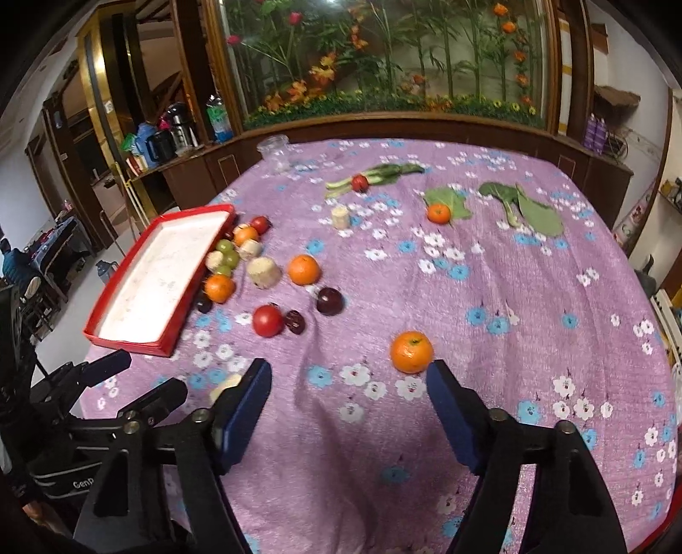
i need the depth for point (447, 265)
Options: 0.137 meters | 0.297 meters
0.297 meters
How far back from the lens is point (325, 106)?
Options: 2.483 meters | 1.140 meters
1.140 meters
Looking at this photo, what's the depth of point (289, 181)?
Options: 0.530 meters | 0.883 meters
0.530 meters
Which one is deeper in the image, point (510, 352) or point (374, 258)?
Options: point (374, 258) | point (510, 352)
point (374, 258)
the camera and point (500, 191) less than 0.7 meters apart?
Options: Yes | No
Yes
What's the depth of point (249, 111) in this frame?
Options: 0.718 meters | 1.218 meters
1.218 meters
